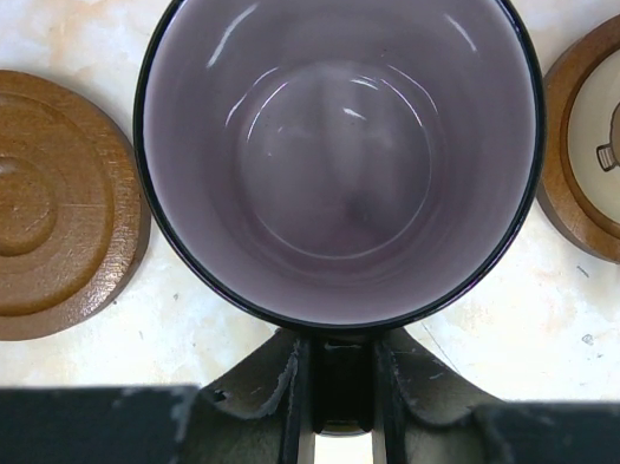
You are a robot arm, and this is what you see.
1. Tell me by how much point x=5, y=138 is farther from the camera than point x=183, y=187. Give it in cm. Answer in a sentence.
The gap is 8.6 centimeters.
2. How far does point x=591, y=19 lie from the point of view of this shot (cm)? Tell me briefly.
About 19.3 centimeters.
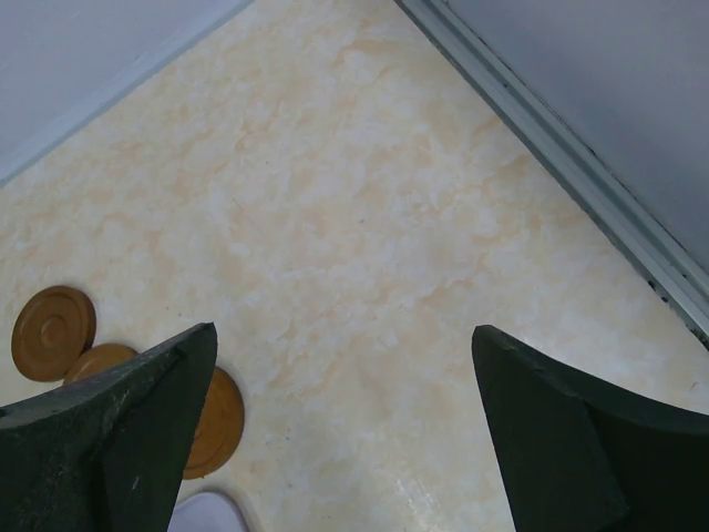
3. Tell me by how much point x=93, y=287 is farther from the camera than point x=493, y=37. Give it in cm. Answer in a sentence.
The gap is 6.7 centimeters.
4. How far does point x=456, y=226 lie from the point of view of this shot (cm)? Tell me briefly.
About 40.8 centimeters.
